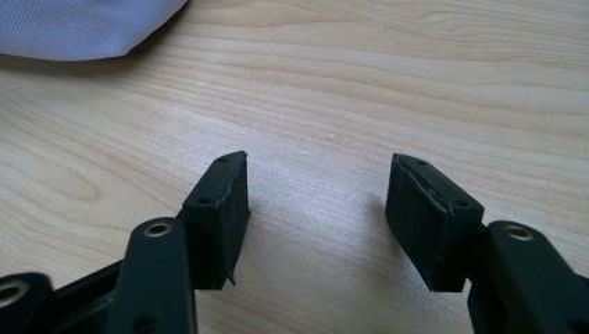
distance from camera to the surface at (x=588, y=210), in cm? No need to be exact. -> Roughly 11 cm.
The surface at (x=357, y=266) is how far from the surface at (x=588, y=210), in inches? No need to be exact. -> 4 in
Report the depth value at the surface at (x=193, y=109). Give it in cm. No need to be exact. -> Maybe 13 cm.
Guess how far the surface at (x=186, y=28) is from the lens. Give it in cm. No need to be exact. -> Close to 16 cm.
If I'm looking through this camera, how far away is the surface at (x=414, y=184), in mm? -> It's about 78 mm away.
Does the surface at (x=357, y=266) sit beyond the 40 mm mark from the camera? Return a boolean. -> true
